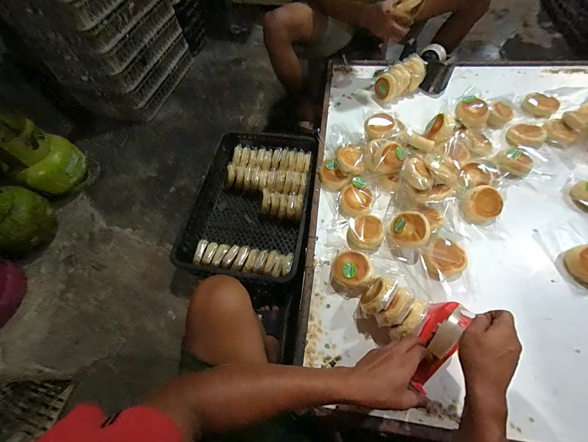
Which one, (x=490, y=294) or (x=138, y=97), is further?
(x=138, y=97)

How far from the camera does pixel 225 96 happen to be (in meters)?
1.423

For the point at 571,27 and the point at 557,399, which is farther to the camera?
the point at 571,27

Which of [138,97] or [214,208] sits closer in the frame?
[214,208]

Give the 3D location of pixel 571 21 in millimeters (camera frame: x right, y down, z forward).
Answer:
(1646, -1181, 1478)

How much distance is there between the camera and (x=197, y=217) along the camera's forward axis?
3.225 feet

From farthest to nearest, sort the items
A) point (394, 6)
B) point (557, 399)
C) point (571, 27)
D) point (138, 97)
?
point (571, 27) → point (138, 97) → point (394, 6) → point (557, 399)

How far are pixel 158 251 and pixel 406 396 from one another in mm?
924

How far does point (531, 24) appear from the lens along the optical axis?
1.552 meters

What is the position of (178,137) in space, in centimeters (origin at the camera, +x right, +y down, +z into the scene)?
(-63.0, -45.5, 136.5)

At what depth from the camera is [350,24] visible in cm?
102.6

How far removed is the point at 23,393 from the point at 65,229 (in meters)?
0.524

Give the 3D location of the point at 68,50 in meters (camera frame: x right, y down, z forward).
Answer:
(-1.055, -0.793, 1.164)

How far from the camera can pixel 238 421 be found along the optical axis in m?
0.325

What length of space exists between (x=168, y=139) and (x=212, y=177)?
21.56 inches

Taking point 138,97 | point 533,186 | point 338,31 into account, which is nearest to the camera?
point 533,186

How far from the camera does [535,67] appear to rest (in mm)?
968

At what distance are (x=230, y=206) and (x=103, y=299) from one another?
0.565 meters

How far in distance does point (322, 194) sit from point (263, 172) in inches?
14.64

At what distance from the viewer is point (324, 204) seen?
719 mm

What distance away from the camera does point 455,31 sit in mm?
982

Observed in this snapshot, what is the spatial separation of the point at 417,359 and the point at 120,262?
1.014 metres

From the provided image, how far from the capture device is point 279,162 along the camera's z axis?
3.417 ft
